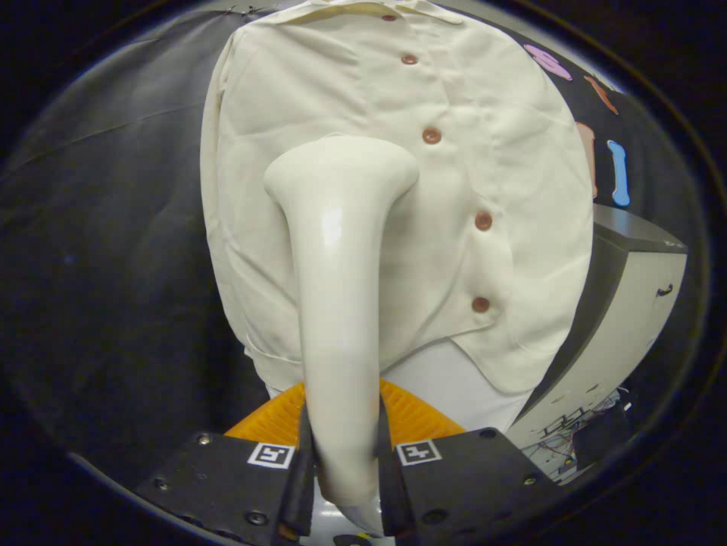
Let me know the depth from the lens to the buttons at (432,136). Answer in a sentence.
That's 16.0 centimetres.
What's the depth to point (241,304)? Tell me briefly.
About 24.6 centimetres.
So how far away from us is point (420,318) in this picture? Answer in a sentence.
Point (420,318) sits about 20.2 centimetres away.
